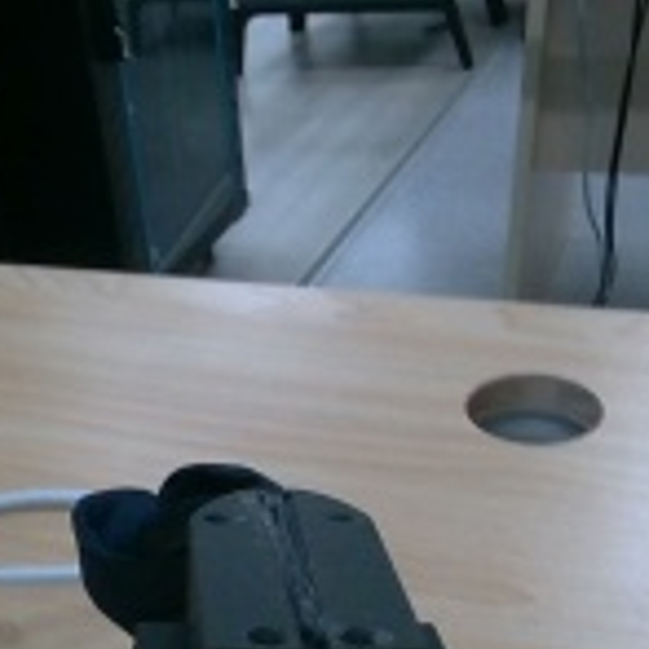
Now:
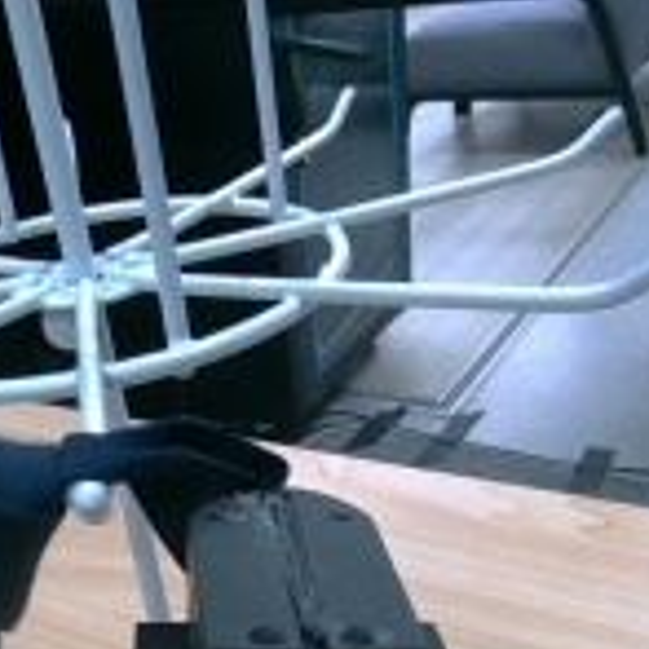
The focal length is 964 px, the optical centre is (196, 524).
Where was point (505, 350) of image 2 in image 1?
[340, 254]
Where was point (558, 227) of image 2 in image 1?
[389, 137]
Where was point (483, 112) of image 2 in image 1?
[317, 28]
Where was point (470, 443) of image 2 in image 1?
hidden
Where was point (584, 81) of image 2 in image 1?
out of view
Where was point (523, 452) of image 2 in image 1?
hidden
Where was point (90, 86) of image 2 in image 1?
out of view
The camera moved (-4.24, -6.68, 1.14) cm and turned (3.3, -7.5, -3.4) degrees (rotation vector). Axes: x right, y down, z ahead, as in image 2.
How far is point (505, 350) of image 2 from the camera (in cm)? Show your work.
In image 1: (340, 254)
Lens distortion: small
Without the rotation = (340, 254) rotated by (-3.3, 7.5, 3.4) degrees = (484, 319)
Shift in y = 319 - 350 = -31 px
Pixels from centre = 319 - 524 = -205 px
Depth = (focal length · move down - pixels from centre · move ahead) / shift = (964 · (-6.68) - (-205) · 1.14) / (-31) = (-6439.52 - (-233.7)) / (-31) = -6205.82 / (-31) = 200.2 cm
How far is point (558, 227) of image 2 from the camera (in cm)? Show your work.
In image 1: (389, 137)
Lens distortion: small
Without the rotation = (389, 137) rotated by (-3.3, 7.5, 3.4) degrees = (541, 203)
Shift in y = 203 - 227 = -24 px
Pixels from centre = 203 - 524 = -321 px
Depth = (focal length · move down - pixels from centre · move ahead) / shift = (964 · (-6.68) - (-321) · 1.14) / (-24) = (-6439.52 - (-365.94)) / (-24) = -6073.58 / (-24) = 253.1 cm
